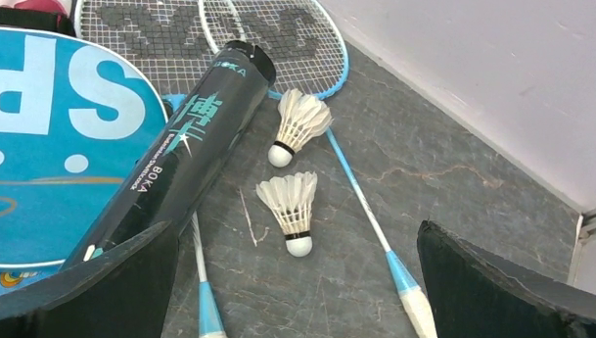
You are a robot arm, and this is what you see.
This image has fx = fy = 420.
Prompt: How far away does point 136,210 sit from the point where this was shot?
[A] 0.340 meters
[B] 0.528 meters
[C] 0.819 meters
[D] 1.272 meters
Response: [A]

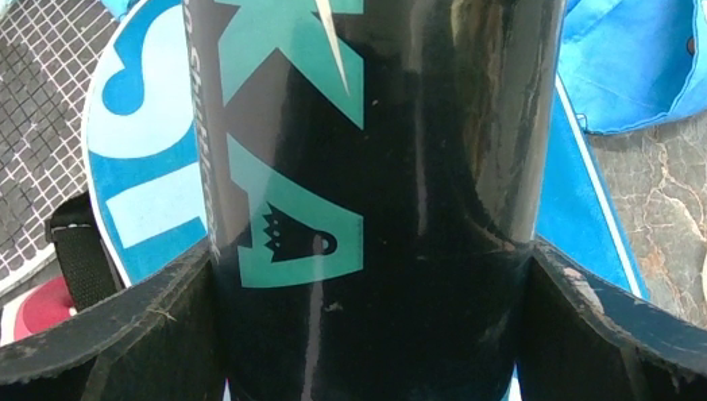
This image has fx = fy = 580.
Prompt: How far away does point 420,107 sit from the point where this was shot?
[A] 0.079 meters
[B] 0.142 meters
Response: [A]

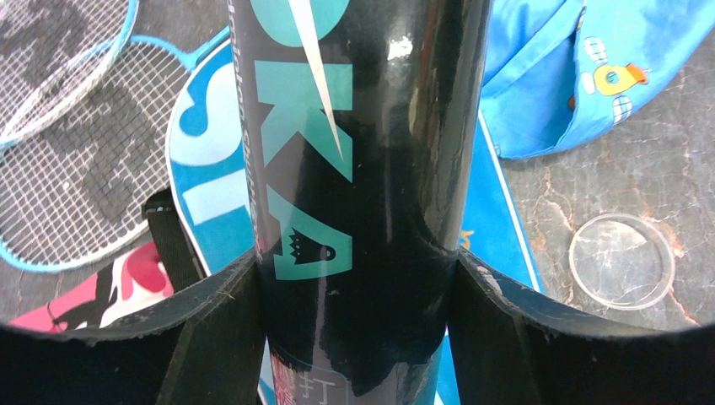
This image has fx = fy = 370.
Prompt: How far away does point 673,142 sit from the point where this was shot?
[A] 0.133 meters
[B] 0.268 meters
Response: [B]

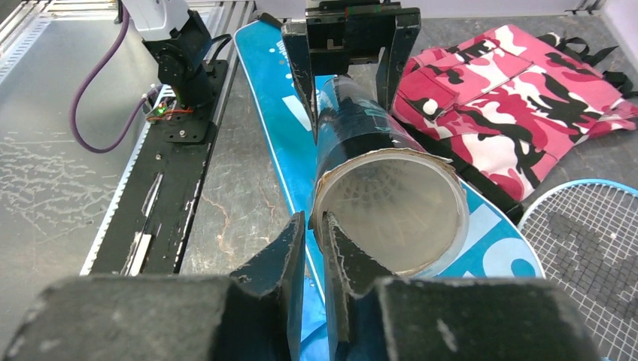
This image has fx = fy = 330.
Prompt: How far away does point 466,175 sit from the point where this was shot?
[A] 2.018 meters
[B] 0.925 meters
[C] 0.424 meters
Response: [C]

